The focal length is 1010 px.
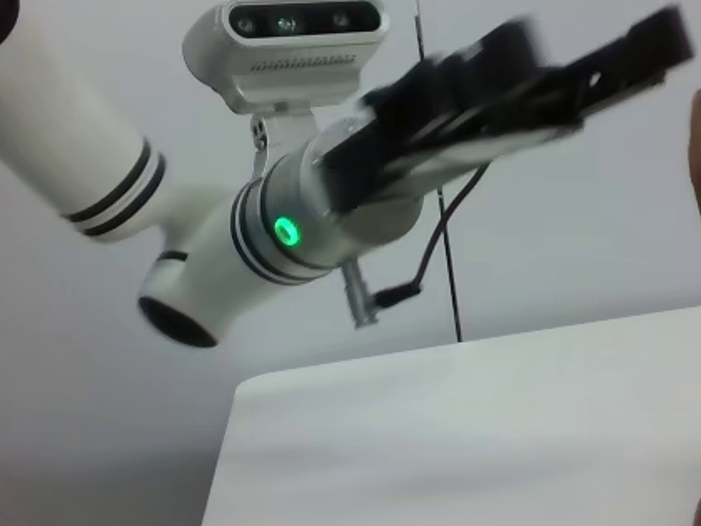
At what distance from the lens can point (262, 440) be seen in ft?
2.350

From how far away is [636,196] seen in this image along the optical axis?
84.5 cm

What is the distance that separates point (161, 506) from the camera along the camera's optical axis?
2.935ft

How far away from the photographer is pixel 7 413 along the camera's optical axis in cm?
87.3

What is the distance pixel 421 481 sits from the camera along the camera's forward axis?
2.018 feet

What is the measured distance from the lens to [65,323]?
33.72 inches

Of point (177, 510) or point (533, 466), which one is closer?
point (533, 466)

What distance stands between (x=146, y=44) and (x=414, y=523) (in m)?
0.450

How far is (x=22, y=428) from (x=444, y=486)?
1.402 ft

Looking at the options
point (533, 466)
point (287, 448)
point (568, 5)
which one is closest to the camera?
point (533, 466)

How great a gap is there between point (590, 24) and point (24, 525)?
0.637m

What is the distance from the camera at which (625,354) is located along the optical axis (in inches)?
30.30

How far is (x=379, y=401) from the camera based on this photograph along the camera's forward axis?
75.6 cm

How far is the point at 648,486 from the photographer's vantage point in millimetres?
565

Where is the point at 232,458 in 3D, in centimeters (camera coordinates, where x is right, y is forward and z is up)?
(-7.9, 69.4, -13.1)

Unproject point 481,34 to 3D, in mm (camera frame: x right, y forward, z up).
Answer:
(107, 815, 187)

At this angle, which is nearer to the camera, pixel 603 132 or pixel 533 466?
pixel 533 466

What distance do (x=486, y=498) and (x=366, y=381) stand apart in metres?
0.231

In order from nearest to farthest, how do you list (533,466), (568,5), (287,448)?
(533,466)
(287,448)
(568,5)

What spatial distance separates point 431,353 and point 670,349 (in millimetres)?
192

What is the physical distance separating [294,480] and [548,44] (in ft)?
1.347

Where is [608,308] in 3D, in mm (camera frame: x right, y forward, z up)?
(223, 868, -39)
